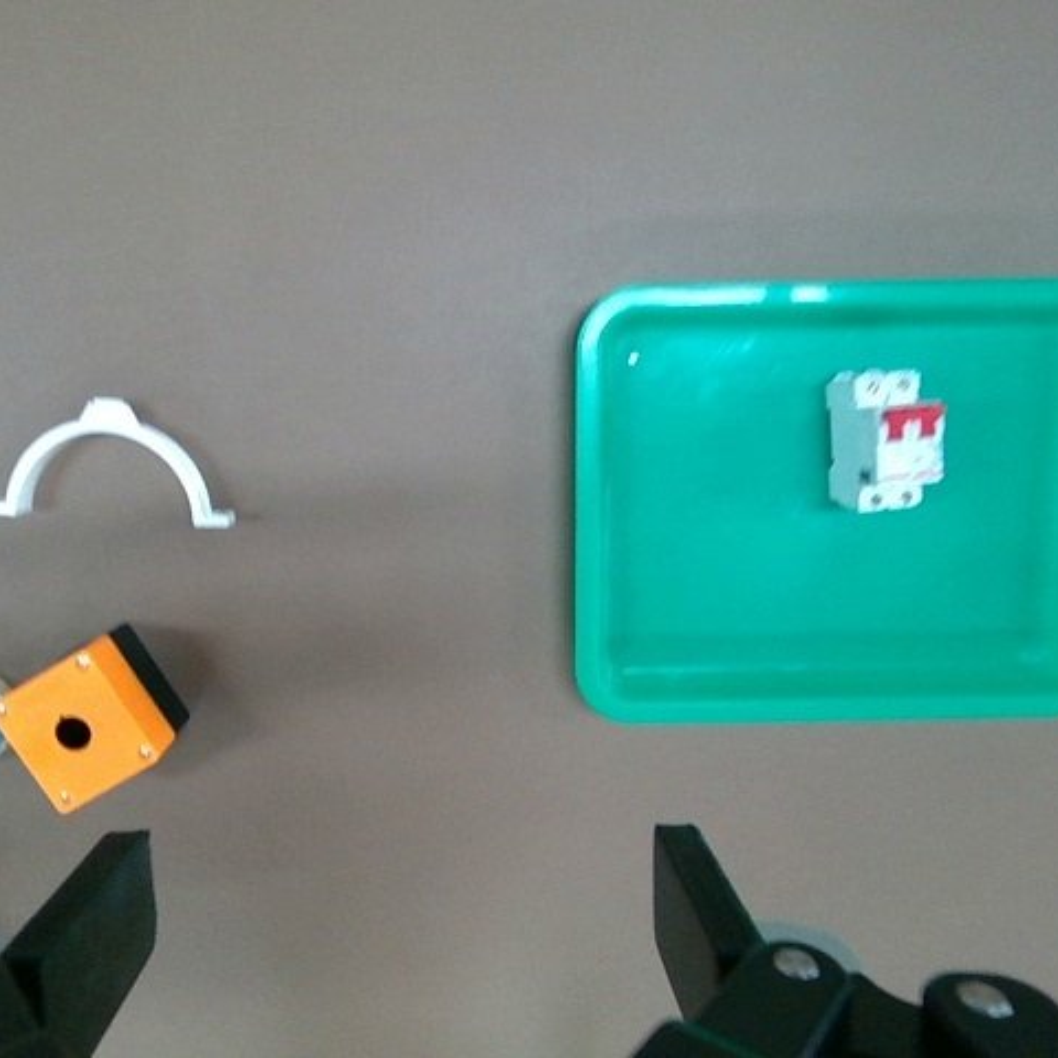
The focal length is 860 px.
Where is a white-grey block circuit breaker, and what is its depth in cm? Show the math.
Location: (887, 430)
Edge pixels: (886, 371), (886, 510)
Apparent span = 510 - 371 = 139 px
Real span ≈ 7.8 cm
Depth = focal length × real span / apparent span = 860 × 7.8 / 139 = 48.3 cm
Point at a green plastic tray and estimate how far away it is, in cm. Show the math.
Location: (741, 596)
Edge pixels: (862, 284), (867, 718)
Apparent span = √((867 - 862)² + (718 - 284)²) = 434 px
Real span ≈ 26.2 cm
Depth = focal length × real span / apparent span = 860 × 26.2 / 434 = 51.9 cm
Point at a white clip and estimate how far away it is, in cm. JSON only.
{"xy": [109, 417], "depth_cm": 51.2}
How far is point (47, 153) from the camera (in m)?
0.499
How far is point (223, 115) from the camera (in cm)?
49.5
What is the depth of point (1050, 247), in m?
0.503
